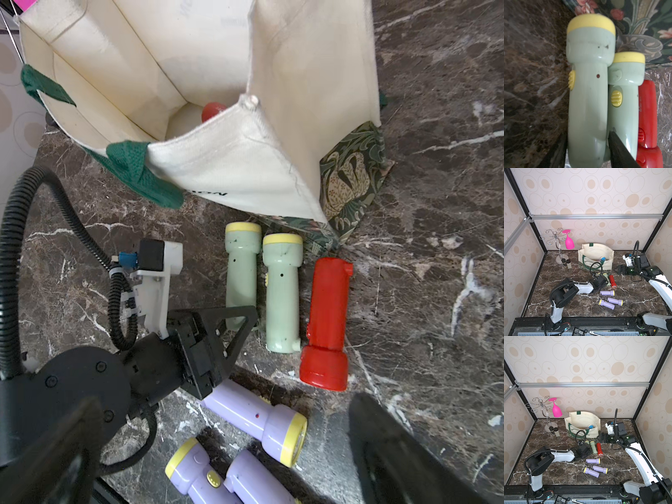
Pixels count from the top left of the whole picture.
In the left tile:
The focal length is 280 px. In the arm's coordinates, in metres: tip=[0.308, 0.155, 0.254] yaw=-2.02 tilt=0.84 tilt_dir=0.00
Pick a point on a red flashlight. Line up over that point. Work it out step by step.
Red flashlight: pixel (325, 318)
Going straight down, the gripper lands at: (319, 362)
Gap right in the image ~ 0.008 m
Gap up in the image ~ 0.038 m
Image right, in the arm's axes = (cos(yaw), sin(yaw)) = (cos(-2.02), sin(-2.02)) = (-0.434, -0.901)
Image up, in the arm's axes = (-sin(yaw), cos(yaw)) = (0.901, -0.434)
Move = gap right * image right + gap up * image up = 0.008 * (-0.434, -0.901) + 0.038 * (0.901, -0.434) = (0.031, -0.024) m
New position = tip + move = (0.308, 0.155) + (0.031, -0.024) = (0.339, 0.131) m
Distance to move = sqrt(0.031**2 + (-0.024)**2) = 0.039 m
Lined up already (within 0.02 m)? 0.039 >= 0.02, so no
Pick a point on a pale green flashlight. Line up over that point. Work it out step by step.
Pale green flashlight: pixel (240, 270)
Going straight down, the gripper lands at: (319, 362)
Gap right in the image ~ -0.083 m
Gap up in the image ~ 0.091 m
Image right, in the arm's axes = (cos(yaw), sin(yaw)) = (cos(-2.02), sin(-2.02)) = (-0.434, -0.901)
Image up, in the arm's axes = (-sin(yaw), cos(yaw)) = (0.901, -0.434)
Move = gap right * image right + gap up * image up = -0.083 * (-0.434, -0.901) + 0.091 * (0.901, -0.434) = (0.118, 0.035) m
New position = tip + move = (0.308, 0.155) + (0.118, 0.035) = (0.426, 0.190) m
Distance to move = sqrt(0.118**2 + 0.035**2) = 0.123 m
Lined up already (within 0.02 m)? 0.123 >= 0.02, so no
